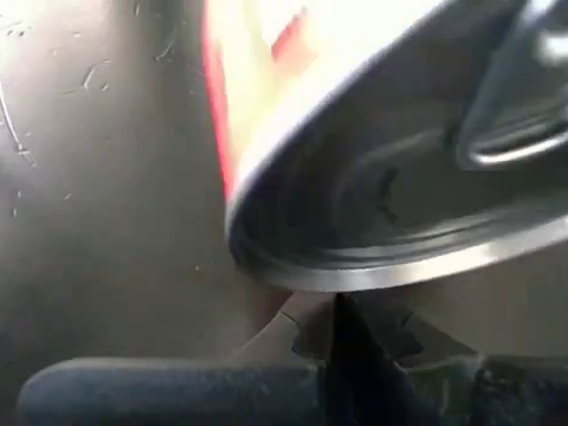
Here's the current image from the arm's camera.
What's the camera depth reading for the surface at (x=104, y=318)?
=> The surface at (x=104, y=318) has a depth from the camera of 92 millimeters.
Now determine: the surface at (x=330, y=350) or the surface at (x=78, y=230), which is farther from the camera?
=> Seen from the camera, of the surface at (x=330, y=350) and the surface at (x=78, y=230) the further one is the surface at (x=78, y=230).
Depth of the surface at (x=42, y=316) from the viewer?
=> The surface at (x=42, y=316) appears at a camera distance of 92 millimeters.
